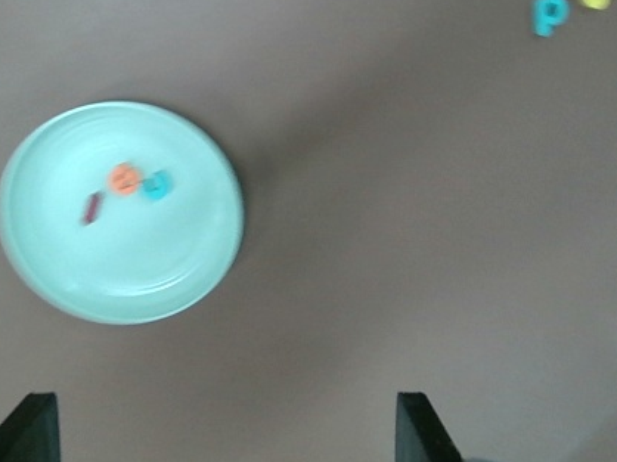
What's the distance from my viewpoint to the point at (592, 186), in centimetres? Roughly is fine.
56 cm.

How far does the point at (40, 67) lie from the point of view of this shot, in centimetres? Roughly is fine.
44 cm.

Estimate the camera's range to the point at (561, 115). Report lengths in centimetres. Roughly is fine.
53 cm.

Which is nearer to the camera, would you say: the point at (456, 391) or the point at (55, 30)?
The point at (55, 30).

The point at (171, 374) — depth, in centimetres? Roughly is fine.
56 cm.

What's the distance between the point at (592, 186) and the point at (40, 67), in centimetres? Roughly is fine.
51 cm.

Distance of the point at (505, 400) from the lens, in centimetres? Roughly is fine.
63 cm.

